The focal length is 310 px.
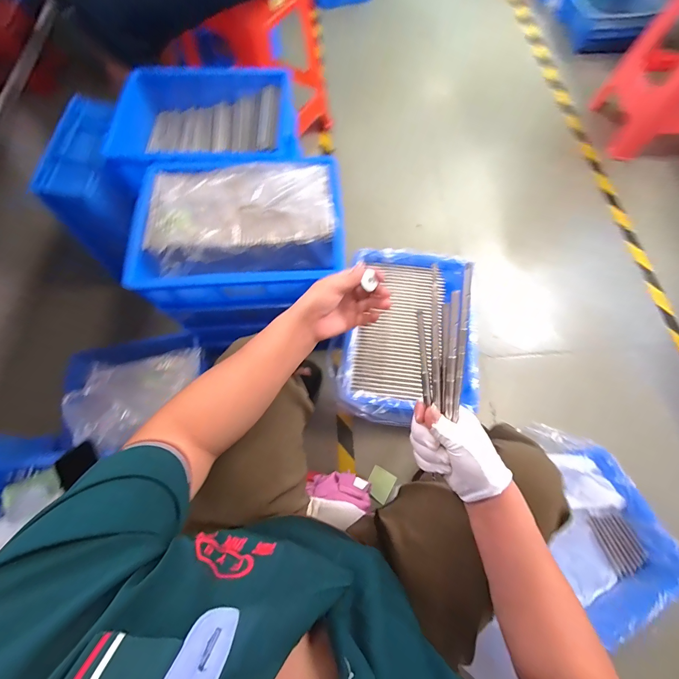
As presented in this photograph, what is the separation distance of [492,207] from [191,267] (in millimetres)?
1089

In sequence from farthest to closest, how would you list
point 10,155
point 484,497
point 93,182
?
point 10,155
point 93,182
point 484,497

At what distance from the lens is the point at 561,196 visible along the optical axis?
3.751 feet

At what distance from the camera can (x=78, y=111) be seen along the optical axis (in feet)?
2.439

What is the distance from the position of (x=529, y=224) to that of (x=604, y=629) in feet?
3.796

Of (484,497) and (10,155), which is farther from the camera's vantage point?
(10,155)

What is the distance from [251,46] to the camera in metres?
0.919

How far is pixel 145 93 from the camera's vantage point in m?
0.800

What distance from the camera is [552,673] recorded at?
0.935 feet

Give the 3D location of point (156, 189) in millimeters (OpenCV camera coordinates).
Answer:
(-380, -312, 645)

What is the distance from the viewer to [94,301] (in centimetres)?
107.4

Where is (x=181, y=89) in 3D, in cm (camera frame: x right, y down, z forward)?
(-42.1, -66.5, 82.6)

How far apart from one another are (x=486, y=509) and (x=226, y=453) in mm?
320

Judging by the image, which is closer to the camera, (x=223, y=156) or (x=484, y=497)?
(x=484, y=497)

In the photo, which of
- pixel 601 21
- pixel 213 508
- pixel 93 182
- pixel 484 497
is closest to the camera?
pixel 484 497

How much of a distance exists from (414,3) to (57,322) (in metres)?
2.166

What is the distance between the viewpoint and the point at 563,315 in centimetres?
105.0

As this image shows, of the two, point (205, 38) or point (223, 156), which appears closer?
point (223, 156)

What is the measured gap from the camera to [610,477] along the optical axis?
0.726 meters

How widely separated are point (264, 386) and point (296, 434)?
0.520 feet

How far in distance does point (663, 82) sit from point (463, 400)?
1.301 m

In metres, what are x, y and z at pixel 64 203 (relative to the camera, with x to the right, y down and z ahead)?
(-0.621, -0.308, 0.701)

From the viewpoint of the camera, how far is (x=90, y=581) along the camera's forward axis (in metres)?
0.179
